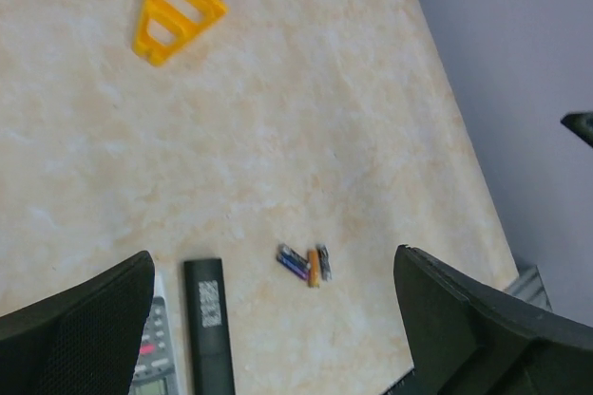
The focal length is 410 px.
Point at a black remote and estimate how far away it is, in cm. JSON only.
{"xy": [206, 311], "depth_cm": 38.4}
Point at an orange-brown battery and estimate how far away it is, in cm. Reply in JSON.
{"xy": [313, 281], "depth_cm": 47.7}
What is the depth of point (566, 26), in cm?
67.8
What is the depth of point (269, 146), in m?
0.495
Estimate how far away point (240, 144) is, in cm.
47.1
